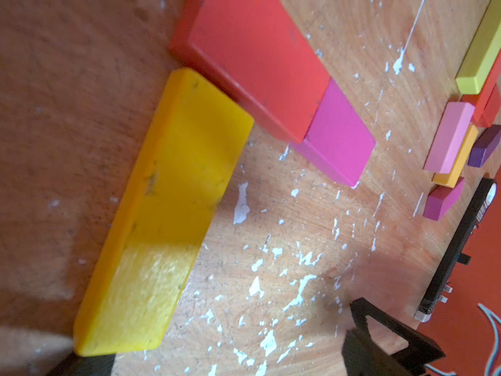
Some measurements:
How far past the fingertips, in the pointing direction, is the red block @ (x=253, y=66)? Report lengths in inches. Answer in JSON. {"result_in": 1.0}
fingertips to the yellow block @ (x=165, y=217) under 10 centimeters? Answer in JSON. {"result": true}
